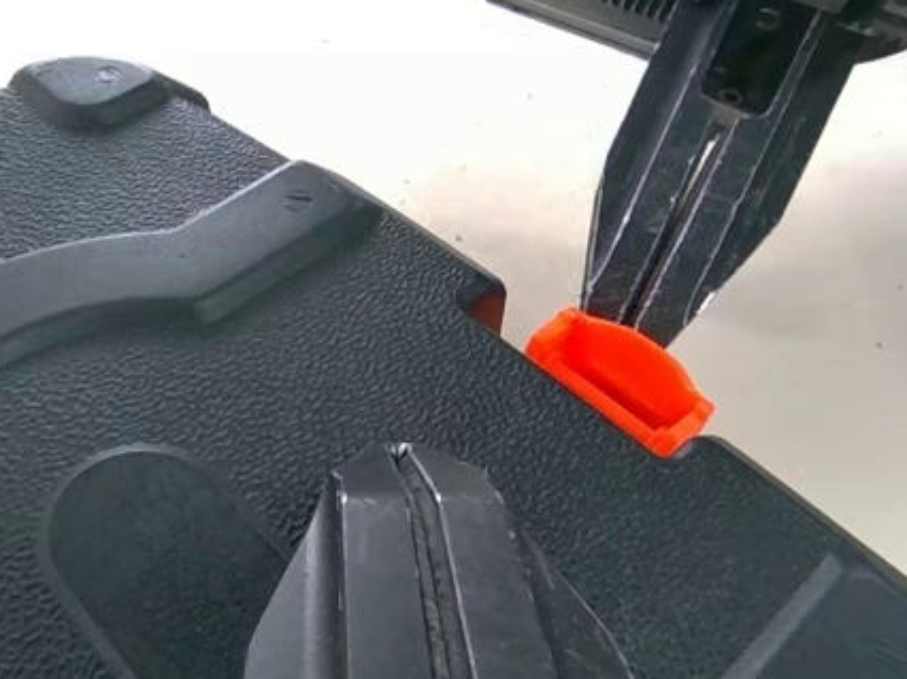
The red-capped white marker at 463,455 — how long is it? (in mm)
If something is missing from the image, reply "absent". absent
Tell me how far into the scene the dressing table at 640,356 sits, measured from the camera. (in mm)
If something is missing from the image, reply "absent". absent
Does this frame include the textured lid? Yes
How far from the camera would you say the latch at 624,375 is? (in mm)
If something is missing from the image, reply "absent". 127
